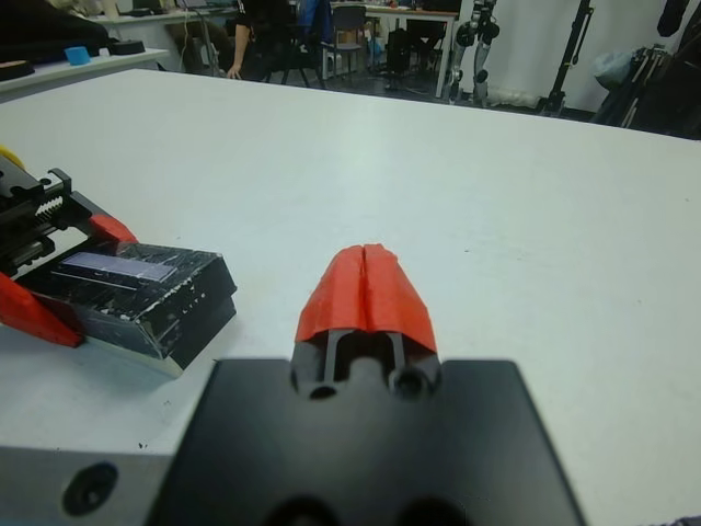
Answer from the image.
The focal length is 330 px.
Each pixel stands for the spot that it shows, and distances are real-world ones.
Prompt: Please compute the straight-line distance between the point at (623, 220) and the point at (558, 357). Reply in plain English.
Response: The point at (623, 220) and the point at (558, 357) are 18 cm apart.

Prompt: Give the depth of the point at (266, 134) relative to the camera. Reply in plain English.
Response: The distance between the lens and the point at (266, 134) is 41 cm.

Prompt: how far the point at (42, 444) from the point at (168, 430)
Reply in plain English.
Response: The direct distance between the point at (42, 444) and the point at (168, 430) works out to 5 cm.

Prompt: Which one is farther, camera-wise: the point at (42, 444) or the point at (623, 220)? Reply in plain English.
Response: Comparing the point at (42, 444) with the point at (623, 220), the object at greater depth is the point at (623, 220).

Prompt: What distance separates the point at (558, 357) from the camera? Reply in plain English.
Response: The point at (558, 357) sits 16 cm from the camera.

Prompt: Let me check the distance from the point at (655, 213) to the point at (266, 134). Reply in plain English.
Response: The distance separating the point at (655, 213) and the point at (266, 134) is roughly 41 cm.

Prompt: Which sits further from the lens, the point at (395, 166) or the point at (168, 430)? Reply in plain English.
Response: Comparing the point at (395, 166) and the point at (168, 430), the more distant object is the point at (395, 166).

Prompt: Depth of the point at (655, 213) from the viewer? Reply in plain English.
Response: From the lens, the point at (655, 213) is about 27 cm away.

